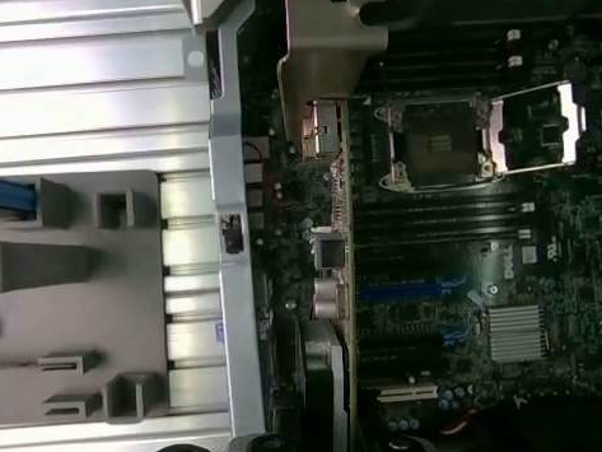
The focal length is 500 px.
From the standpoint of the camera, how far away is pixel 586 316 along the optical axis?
410 mm

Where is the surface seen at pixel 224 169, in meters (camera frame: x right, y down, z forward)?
(-0.039, -0.028, 0.257)

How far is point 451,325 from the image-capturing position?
0.406m

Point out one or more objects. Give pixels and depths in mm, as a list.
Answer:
- open CPU socket [441, 140]: 411 mm
- gpu [326, 380]: 134 mm

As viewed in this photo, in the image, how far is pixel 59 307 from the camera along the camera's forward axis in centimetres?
41.3

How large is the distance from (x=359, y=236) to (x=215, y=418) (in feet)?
0.644

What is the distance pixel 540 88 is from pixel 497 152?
0.206 ft

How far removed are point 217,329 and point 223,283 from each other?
7.05 inches

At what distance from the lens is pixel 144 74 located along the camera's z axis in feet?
1.405

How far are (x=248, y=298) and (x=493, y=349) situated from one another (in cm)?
24.4

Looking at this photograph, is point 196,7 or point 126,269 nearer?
point 196,7

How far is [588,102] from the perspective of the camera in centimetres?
41.8

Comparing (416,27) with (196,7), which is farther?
(416,27)

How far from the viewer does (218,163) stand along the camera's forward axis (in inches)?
10.11

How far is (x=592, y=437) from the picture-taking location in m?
0.316

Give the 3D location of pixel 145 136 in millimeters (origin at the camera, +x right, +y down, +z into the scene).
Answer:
(-131, -75, 426)

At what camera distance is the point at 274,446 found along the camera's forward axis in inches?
4.21

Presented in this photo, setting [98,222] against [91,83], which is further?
[91,83]
